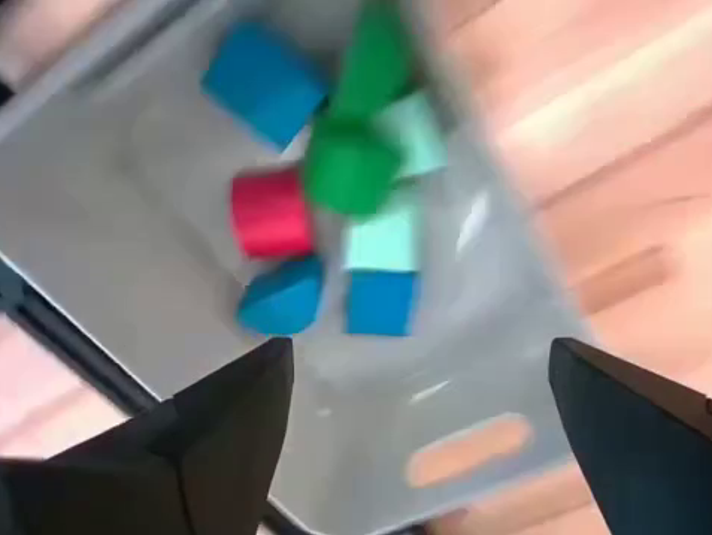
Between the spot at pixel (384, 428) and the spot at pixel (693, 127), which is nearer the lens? spot at pixel (693, 127)
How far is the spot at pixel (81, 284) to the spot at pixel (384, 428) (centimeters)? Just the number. 15
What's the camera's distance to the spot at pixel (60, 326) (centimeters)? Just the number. 24
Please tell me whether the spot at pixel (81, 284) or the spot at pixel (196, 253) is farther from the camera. spot at pixel (196, 253)
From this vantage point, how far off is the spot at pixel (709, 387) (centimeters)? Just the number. 26
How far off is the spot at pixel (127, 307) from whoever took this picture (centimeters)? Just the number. 20
